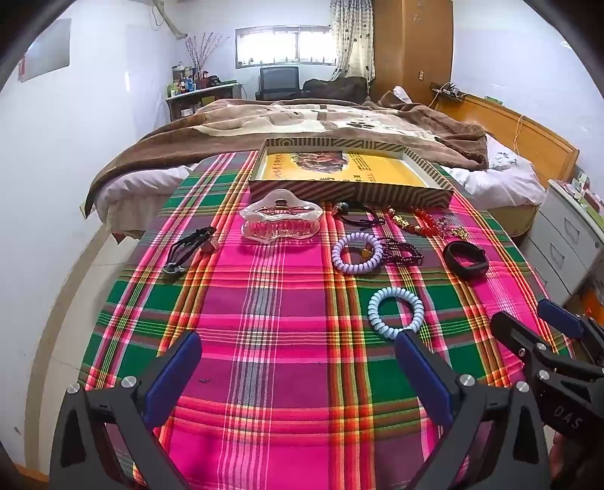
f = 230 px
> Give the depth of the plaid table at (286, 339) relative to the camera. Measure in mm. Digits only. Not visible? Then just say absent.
178
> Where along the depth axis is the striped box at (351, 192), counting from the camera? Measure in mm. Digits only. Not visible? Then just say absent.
313
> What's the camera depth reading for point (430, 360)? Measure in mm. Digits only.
77
